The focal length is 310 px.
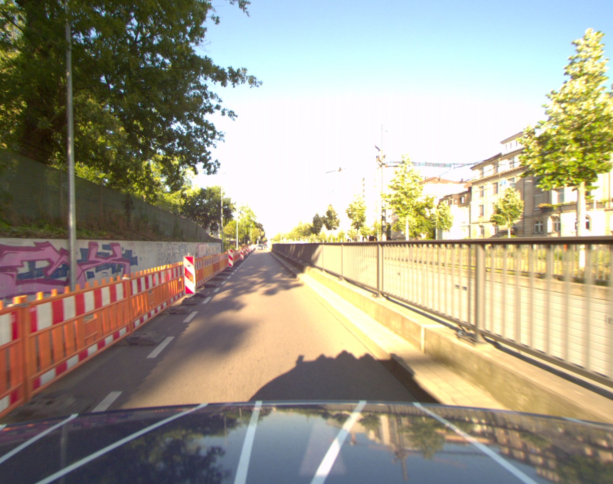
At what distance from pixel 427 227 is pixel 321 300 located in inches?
3066

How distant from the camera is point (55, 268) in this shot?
6.40 metres

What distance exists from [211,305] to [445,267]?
6.42m

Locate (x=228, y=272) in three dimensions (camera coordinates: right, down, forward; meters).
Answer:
(-4.67, 1.75, 17.28)

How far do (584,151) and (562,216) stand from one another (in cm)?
4486

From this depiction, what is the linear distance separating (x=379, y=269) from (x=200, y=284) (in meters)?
7.08

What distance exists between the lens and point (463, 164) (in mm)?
24210

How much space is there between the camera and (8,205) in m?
6.84

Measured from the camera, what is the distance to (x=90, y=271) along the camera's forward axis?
25.6ft

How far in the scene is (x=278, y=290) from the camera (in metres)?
10.7

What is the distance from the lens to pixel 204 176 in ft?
35.9

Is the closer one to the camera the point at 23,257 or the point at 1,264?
the point at 1,264

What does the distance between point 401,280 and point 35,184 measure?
9.99 meters

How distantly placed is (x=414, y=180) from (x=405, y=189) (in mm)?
971

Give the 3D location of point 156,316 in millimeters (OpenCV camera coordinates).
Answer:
(-3151, 1559, 5956)

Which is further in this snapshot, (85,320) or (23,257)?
(23,257)

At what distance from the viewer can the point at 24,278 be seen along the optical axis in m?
5.47

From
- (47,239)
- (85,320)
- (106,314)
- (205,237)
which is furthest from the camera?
(205,237)

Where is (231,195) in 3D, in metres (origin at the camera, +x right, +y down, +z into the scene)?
(-18.92, -11.16, 72.89)

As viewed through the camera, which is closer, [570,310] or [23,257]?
[23,257]

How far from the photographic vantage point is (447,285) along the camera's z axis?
3630mm

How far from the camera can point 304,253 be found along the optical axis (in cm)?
1484

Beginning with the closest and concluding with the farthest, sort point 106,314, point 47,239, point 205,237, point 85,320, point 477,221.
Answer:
point 85,320, point 106,314, point 47,239, point 205,237, point 477,221
